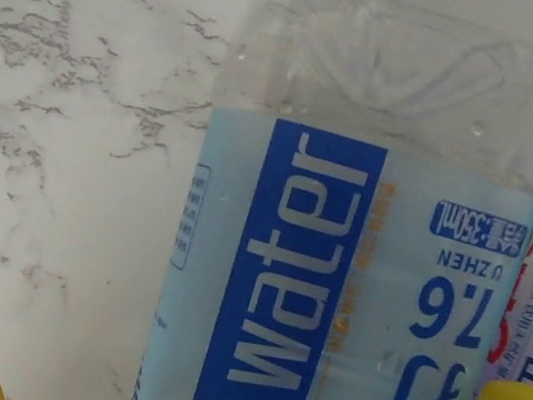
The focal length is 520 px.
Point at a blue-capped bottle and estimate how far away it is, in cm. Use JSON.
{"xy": [376, 176], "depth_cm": 7.2}
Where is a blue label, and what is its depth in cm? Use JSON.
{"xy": [317, 183], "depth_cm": 7.3}
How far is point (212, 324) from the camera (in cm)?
7.8
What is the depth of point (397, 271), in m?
0.074
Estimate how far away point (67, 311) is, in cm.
13.3
